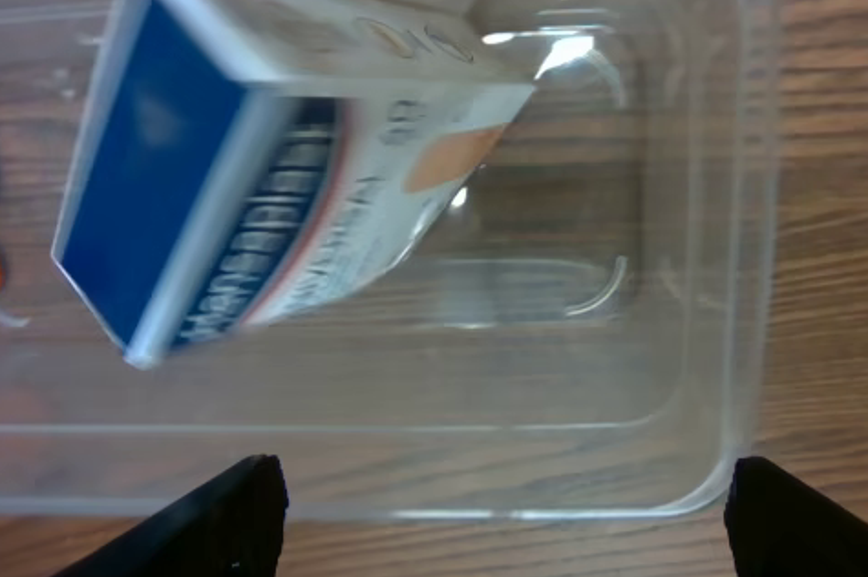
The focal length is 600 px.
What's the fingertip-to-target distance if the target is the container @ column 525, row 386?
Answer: approximately 153 mm
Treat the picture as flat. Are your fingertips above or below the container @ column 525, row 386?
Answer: below
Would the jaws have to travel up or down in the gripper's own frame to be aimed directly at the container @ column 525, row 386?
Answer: down
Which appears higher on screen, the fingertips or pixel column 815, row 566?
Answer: the fingertips
